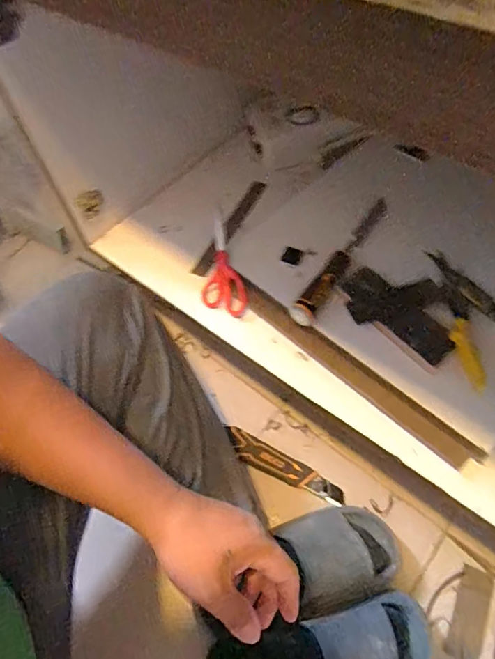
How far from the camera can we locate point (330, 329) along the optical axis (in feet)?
2.033

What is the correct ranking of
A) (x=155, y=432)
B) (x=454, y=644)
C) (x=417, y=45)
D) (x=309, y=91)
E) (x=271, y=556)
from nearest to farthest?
(x=271, y=556) → (x=155, y=432) → (x=454, y=644) → (x=417, y=45) → (x=309, y=91)

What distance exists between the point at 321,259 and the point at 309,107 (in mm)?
351

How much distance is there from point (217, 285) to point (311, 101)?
0.411 m

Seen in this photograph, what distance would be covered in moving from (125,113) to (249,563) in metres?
0.812

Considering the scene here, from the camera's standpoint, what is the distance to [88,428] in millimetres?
344

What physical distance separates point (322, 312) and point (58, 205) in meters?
0.723

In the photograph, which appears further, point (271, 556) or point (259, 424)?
point (259, 424)

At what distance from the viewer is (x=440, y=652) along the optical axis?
57.7 cm

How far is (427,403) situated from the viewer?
1.866 feet

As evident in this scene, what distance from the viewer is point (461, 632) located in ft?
1.908

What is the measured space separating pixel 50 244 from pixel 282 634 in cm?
96.8

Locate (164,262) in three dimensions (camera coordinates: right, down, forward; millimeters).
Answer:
(-150, -122, 799)

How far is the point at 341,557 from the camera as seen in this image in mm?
567

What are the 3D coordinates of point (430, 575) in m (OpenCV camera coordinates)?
(0.259, 0.348, 0.626)

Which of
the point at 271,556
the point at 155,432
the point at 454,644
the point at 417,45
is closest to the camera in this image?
the point at 271,556

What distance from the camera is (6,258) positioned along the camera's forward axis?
110.2 cm

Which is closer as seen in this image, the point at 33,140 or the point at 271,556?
the point at 271,556

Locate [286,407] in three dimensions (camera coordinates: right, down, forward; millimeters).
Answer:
(68, 135, 766)

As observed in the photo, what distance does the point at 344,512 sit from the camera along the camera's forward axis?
64.2 cm

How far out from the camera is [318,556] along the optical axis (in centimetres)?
56.4

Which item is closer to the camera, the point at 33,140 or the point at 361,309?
the point at 361,309

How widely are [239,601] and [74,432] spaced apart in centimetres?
18.3
